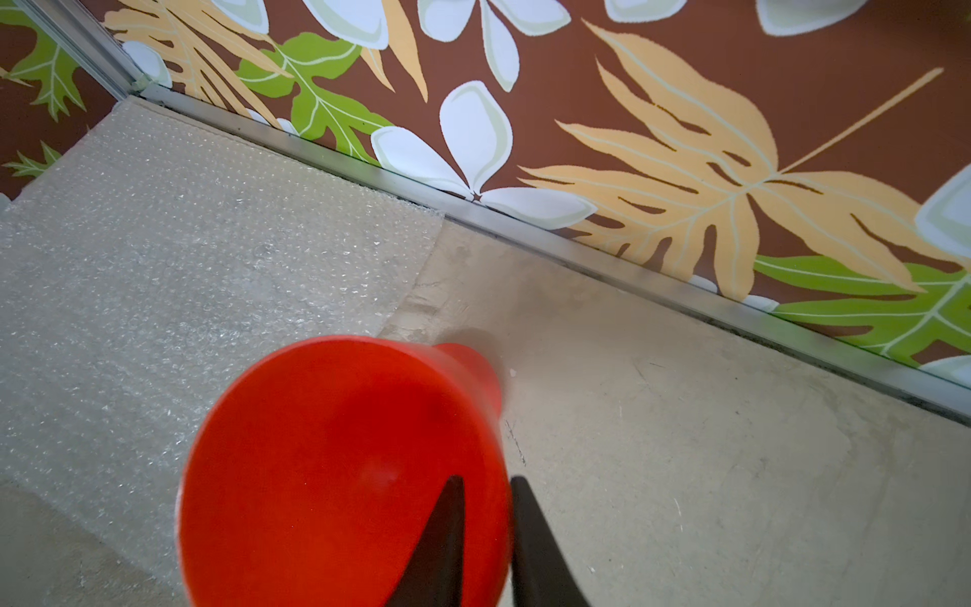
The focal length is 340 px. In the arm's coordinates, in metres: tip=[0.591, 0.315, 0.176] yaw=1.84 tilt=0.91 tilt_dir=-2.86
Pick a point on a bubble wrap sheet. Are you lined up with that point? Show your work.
Bubble wrap sheet: at (190, 251)
Where the gripper would land if it went straight down: (489, 486)
Offset right in the picture ≈ -0.275 m
Offset up in the picture ≈ 0.177 m
Picture right, in the arm's axes = (cos(yaw), sin(yaw)) = (cos(1.84), sin(1.84)) = (-0.266, 0.964)
Picture up, in the arm's axes = (-sin(yaw), cos(yaw)) = (-0.964, -0.266)
Move = offset right · picture right + offset up · picture up = -0.275 · (-0.266, 0.964) + 0.177 · (-0.964, -0.266) = (-0.097, -0.312) m
New position = tip + move = (0.591, 0.315) + (-0.097, -0.312) = (0.494, 0.003) m
Length of the move = √((-0.097)² + (-0.312)²) = 0.327 m
Lined up (within 0.02 m)? 0.327 ≥ 0.02, so no
